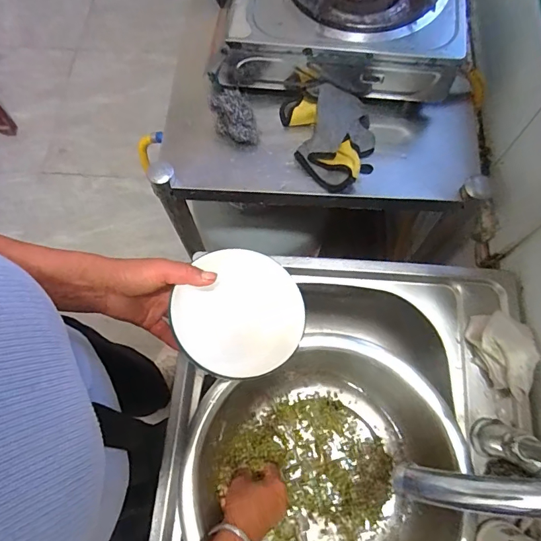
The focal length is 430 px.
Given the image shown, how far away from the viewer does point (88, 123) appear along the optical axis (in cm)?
161.3

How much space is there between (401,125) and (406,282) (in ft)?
0.879

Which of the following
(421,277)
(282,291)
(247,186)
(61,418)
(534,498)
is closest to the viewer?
(534,498)

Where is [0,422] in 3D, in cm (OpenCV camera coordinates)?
(-14.0, 7.9, 22.1)

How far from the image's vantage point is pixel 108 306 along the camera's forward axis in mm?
420

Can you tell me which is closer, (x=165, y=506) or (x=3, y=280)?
(x=3, y=280)

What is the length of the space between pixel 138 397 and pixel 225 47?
674 mm

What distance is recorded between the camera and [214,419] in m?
0.552

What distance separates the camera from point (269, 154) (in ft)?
2.111

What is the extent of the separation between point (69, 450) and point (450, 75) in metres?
0.625

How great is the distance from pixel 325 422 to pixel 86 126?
4.838 feet

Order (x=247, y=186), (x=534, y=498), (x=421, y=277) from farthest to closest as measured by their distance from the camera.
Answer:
(x=247, y=186), (x=421, y=277), (x=534, y=498)

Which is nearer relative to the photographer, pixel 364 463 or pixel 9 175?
pixel 364 463

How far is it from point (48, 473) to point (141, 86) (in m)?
1.704

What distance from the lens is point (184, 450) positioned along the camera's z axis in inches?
20.51

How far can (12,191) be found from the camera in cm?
148.1

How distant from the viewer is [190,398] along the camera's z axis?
0.540 meters

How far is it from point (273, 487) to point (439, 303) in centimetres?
31.0

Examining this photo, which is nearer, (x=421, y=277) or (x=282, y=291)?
(x=282, y=291)

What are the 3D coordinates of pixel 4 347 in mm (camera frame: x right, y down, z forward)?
(-150, 43, 241)

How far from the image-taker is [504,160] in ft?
2.051

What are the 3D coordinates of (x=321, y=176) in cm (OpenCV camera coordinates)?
(7.5, -13.7, 62.4)

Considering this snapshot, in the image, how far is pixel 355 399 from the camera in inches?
23.77
